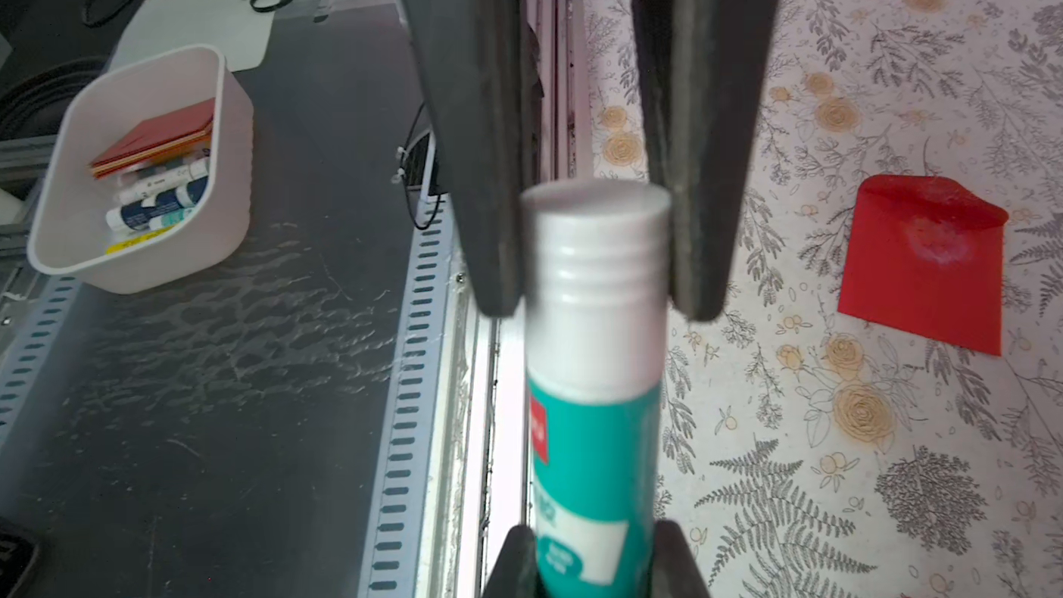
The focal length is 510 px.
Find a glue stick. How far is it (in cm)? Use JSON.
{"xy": [596, 226], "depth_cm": 6.1}
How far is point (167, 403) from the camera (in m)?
0.399
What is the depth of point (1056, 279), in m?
0.367
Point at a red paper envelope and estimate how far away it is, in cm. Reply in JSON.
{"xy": [924, 251], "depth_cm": 38.6}
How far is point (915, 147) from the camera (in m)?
0.434
